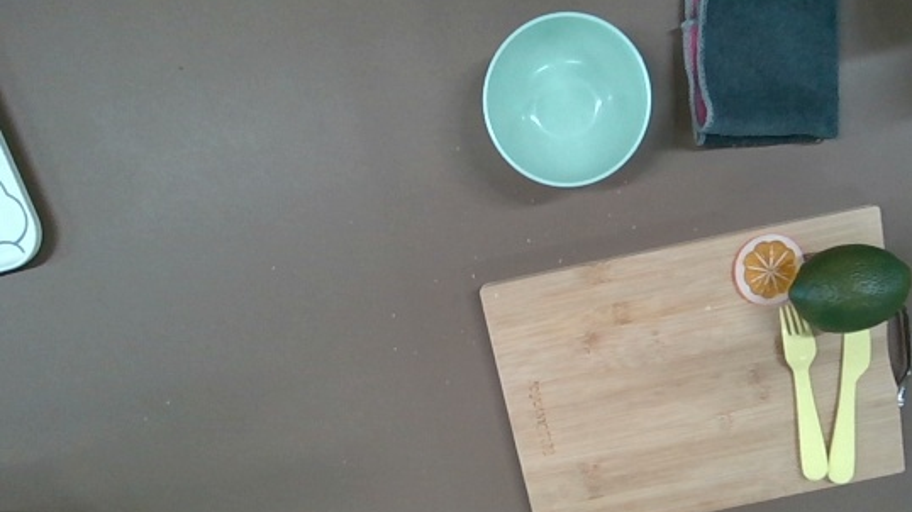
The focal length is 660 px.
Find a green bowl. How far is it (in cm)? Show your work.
Position in the image: (567, 90)
Edges: (567, 12), (567, 185)
Size in the image = 185 - 12 = 173 px
Physical size ~ 12.0 cm
Distance = focal length * physical size / size in the image = 660 * 12.0 / 173 = 45.8 cm
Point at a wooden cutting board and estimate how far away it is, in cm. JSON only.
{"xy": [646, 378], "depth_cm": 55.3}
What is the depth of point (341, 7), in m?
0.51
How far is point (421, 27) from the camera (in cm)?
50.8
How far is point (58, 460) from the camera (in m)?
0.58
